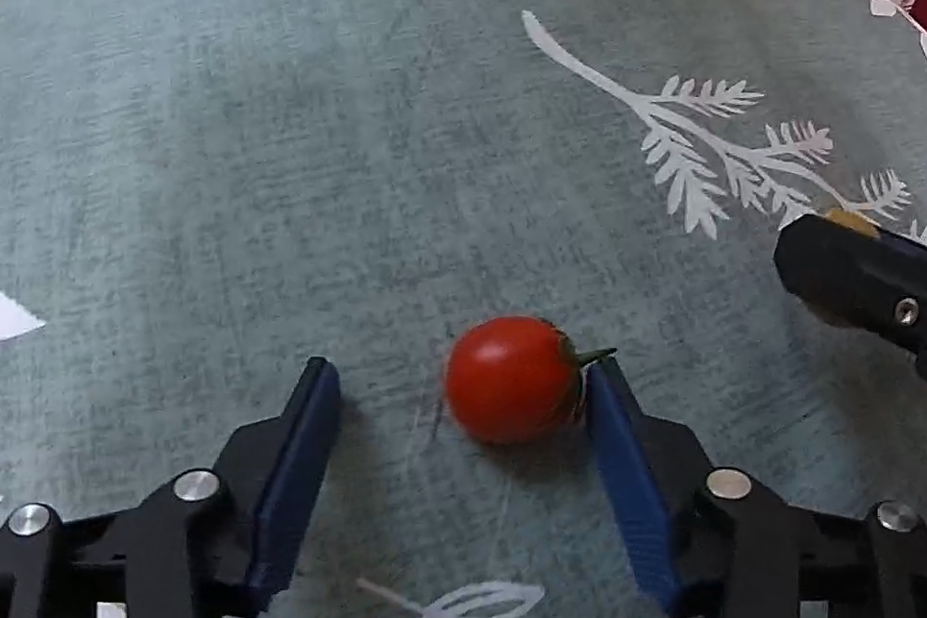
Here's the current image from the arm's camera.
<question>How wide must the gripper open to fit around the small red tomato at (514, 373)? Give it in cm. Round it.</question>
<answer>3 centimetres.</answer>
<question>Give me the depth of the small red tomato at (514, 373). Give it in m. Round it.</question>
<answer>0.11 metres.</answer>
